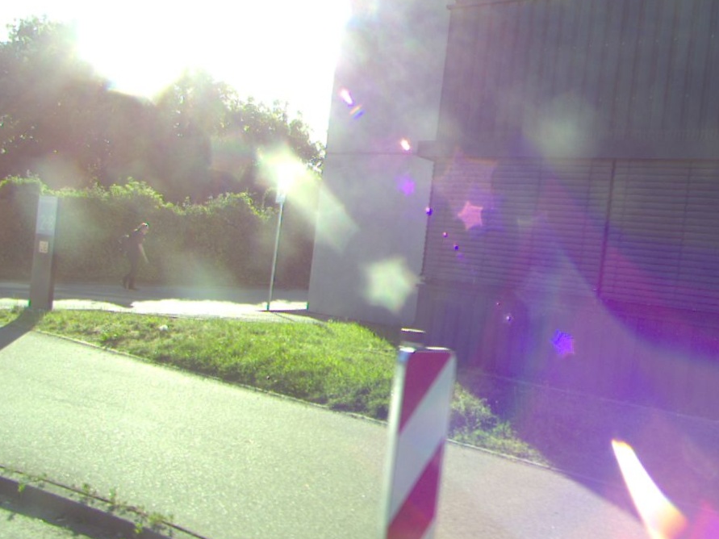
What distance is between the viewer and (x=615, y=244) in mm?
8495

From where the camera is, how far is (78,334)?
38.8 ft

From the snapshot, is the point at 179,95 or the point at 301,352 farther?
the point at 179,95

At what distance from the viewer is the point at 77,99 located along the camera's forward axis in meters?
59.8

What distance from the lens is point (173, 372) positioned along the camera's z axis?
31.4 feet

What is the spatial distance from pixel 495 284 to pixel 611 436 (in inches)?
121

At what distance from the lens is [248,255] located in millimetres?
29457

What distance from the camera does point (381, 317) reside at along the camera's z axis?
1692 cm

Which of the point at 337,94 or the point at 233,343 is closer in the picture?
the point at 233,343

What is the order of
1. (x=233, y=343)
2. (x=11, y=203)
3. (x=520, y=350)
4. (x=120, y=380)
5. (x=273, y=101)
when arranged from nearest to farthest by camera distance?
1. (x=120, y=380)
2. (x=520, y=350)
3. (x=233, y=343)
4. (x=11, y=203)
5. (x=273, y=101)

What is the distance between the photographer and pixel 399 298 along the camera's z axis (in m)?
16.7

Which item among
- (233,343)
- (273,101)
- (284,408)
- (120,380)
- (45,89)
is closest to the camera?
(284,408)

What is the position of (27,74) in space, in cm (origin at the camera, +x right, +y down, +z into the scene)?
(-2338, -1339, 6195)

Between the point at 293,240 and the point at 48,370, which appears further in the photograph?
the point at 293,240

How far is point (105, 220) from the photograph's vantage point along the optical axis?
81.5ft

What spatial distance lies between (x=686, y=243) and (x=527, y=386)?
2272 millimetres

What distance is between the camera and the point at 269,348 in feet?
33.0

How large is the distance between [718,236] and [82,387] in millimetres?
6434

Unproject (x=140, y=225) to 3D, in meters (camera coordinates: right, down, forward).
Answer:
(-6.49, -1.26, 25.54)

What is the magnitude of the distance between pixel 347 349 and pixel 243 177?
37702 mm

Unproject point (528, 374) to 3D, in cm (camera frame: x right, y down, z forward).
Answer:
(200, 120, 921)

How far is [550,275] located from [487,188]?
4.58ft

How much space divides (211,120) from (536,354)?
53974mm
